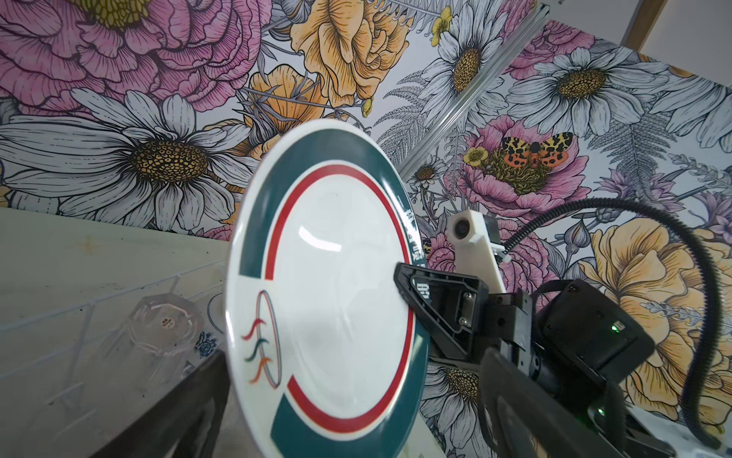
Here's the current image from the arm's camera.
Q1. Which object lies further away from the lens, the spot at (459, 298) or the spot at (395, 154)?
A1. the spot at (395, 154)

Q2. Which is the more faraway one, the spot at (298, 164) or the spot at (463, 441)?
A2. the spot at (463, 441)

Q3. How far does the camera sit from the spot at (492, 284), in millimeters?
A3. 240 mm

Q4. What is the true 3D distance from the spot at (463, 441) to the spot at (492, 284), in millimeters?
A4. 628 mm

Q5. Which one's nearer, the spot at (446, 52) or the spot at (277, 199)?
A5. the spot at (277, 199)

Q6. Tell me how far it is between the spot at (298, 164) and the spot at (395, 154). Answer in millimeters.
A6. 698 mm

